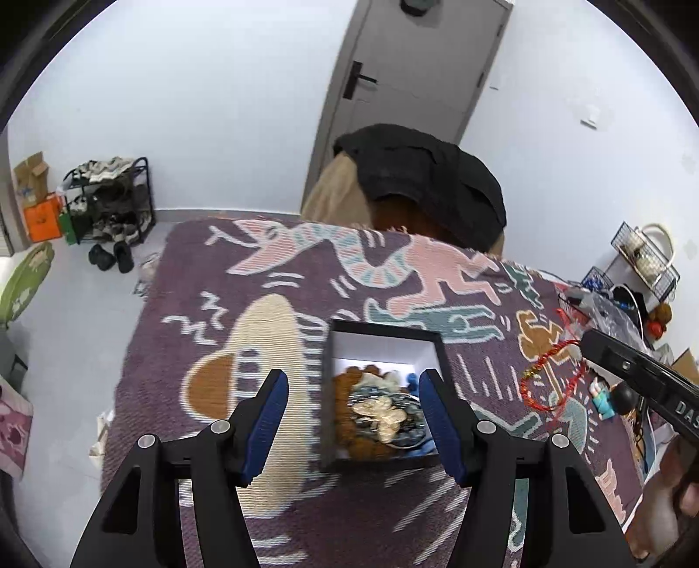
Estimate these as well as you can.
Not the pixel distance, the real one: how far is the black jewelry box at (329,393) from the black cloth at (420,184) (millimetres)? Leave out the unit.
517
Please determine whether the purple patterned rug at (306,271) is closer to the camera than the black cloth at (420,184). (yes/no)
yes
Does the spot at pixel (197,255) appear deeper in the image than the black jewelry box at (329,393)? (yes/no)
yes
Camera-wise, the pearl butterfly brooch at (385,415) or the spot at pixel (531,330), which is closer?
pearl butterfly brooch at (385,415)
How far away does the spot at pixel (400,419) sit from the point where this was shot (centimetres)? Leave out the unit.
19.8
